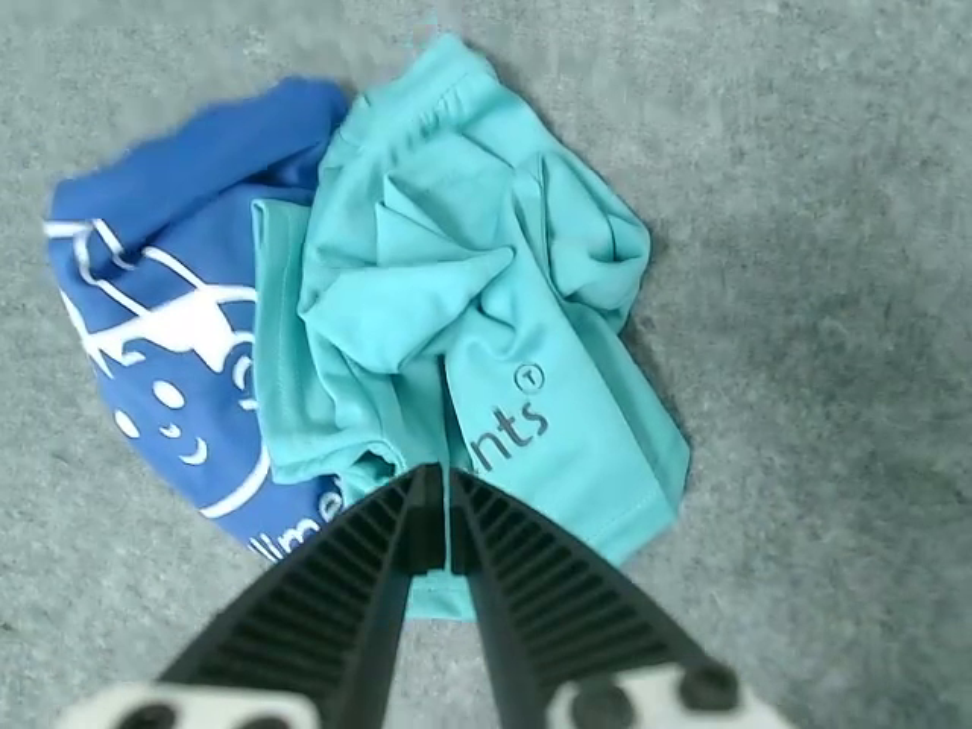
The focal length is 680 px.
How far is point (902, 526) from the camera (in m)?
0.265
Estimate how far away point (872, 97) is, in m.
0.276
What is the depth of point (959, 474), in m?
0.263
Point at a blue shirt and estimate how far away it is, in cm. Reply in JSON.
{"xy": [167, 350], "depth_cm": 24.8}
